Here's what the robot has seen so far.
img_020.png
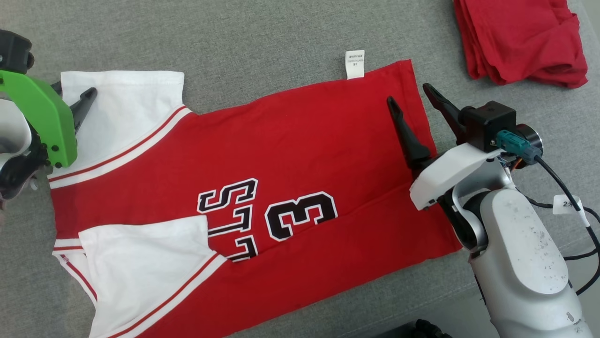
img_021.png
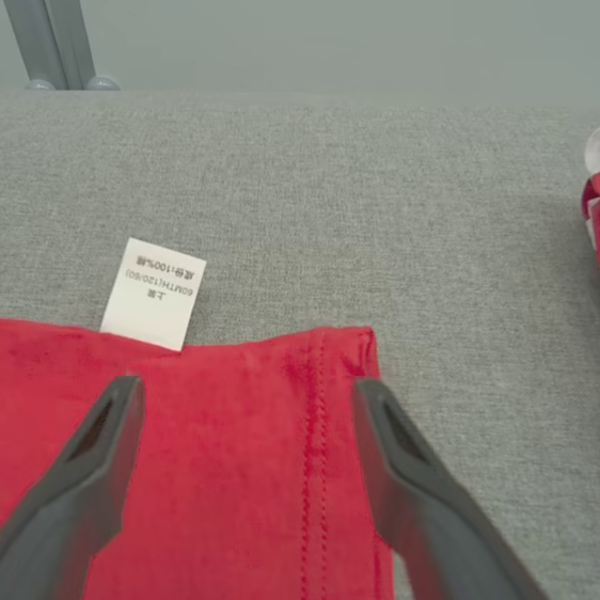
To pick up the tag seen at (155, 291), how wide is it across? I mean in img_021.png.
around 2.6 centimeters
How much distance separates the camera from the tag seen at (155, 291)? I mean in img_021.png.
around 16.5 centimeters
